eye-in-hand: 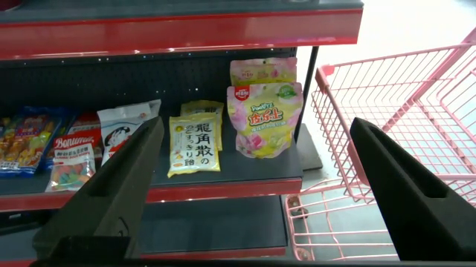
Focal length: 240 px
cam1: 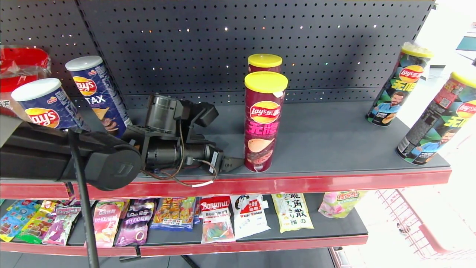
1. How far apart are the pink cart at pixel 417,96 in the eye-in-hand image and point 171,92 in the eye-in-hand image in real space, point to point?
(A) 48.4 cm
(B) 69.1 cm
(B)
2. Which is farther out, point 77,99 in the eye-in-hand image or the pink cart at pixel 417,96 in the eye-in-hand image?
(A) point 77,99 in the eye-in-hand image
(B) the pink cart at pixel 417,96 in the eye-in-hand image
(A)
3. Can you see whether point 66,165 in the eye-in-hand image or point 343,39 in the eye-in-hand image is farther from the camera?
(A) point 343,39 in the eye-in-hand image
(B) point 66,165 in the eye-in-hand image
(B)
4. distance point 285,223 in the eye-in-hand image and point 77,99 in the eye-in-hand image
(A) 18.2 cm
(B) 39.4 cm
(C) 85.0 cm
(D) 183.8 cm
(C)
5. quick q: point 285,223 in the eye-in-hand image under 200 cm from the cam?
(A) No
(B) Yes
(B)
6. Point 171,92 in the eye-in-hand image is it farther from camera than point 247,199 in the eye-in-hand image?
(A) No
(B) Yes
(A)
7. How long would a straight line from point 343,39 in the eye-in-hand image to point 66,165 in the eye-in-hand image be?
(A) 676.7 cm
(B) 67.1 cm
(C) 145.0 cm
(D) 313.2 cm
(B)
